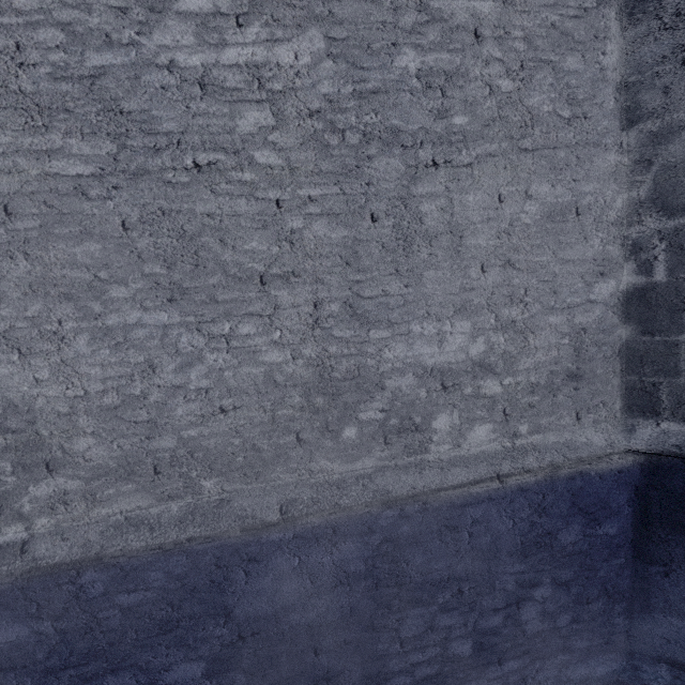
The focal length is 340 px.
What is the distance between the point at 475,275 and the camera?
8.41ft

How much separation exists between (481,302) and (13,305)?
3122 millimetres

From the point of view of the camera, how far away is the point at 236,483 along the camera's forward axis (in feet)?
7.97

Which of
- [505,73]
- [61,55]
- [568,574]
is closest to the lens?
[61,55]

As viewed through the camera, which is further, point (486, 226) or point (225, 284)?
point (486, 226)

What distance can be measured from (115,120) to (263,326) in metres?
1.55

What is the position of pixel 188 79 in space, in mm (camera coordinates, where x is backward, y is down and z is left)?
(-2158, -1656, 968)

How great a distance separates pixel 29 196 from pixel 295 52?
190cm

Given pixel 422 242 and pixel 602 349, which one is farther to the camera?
pixel 602 349

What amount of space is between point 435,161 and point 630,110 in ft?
5.30

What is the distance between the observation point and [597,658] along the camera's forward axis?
300 centimetres

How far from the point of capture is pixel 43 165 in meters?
2.08

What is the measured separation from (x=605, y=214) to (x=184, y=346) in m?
3.30

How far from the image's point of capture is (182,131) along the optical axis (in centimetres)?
218

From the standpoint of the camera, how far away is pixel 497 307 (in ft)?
8.57

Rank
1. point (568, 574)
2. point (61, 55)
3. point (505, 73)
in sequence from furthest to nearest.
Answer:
point (568, 574), point (505, 73), point (61, 55)

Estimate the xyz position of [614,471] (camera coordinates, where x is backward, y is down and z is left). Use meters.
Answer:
(-2.70, 1.02, -2.15)

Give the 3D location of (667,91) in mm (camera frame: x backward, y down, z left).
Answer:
(-2479, -1816, -2351)

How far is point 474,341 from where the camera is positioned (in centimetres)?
261

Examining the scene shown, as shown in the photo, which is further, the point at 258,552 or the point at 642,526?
the point at 642,526

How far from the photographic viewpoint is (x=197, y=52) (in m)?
2.15

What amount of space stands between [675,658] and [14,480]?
5193 millimetres

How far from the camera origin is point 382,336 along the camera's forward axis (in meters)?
2.50
